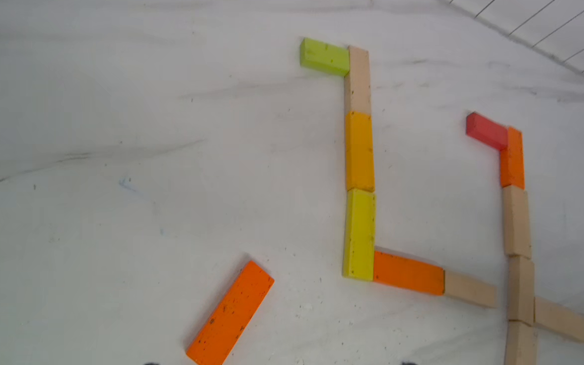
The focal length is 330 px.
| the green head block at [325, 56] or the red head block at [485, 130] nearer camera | the green head block |
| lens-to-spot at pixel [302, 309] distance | 320 millimetres |
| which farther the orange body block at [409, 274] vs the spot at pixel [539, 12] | the spot at pixel [539, 12] |
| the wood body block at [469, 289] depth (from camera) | 388 millimetres |
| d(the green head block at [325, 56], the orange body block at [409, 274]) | 249 millimetres |
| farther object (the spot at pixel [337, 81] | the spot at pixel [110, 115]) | the spot at pixel [337, 81] |
